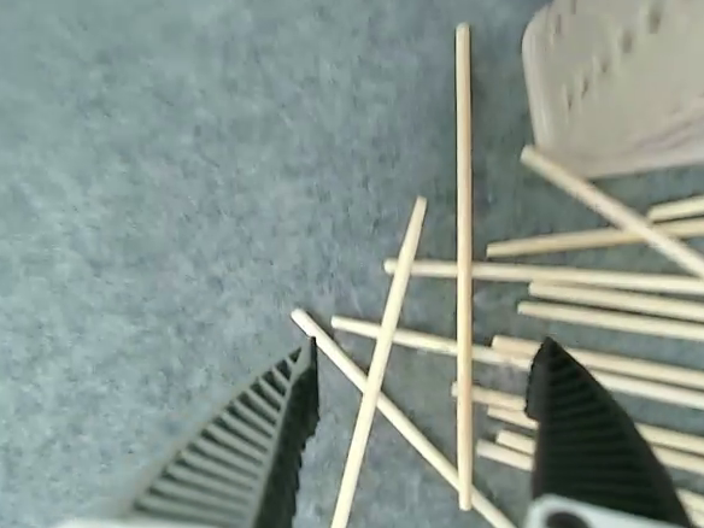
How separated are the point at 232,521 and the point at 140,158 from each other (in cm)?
18.8

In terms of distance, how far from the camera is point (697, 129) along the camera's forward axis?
0.537 ft

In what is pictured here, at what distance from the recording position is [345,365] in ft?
0.720

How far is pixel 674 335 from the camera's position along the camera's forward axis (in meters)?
0.212

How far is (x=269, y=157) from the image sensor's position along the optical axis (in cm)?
22.7

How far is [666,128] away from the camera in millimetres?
155

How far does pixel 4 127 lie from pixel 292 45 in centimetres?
12.8

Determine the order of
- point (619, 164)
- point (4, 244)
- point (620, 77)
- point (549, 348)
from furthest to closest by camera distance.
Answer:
point (4, 244) > point (619, 164) > point (620, 77) > point (549, 348)

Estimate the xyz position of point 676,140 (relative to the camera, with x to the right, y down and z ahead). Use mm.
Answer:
(108, -41, 180)

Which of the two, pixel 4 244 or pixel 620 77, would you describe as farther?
pixel 4 244

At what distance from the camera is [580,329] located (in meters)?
0.216

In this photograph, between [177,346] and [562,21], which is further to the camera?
[177,346]

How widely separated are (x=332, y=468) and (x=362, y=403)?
29 millimetres

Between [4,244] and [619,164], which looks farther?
[4,244]

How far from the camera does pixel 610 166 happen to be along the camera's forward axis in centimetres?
21.3

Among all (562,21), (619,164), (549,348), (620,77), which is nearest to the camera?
(549,348)

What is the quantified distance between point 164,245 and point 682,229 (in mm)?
208

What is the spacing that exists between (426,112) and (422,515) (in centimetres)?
16.3

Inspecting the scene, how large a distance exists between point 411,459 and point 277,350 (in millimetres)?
70

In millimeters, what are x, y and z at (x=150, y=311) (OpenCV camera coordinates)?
(-84, 20, 228)

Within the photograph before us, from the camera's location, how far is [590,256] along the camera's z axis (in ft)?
0.712

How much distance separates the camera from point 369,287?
0.222 m

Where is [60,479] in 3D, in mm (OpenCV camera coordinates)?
(-121, 89, 228)
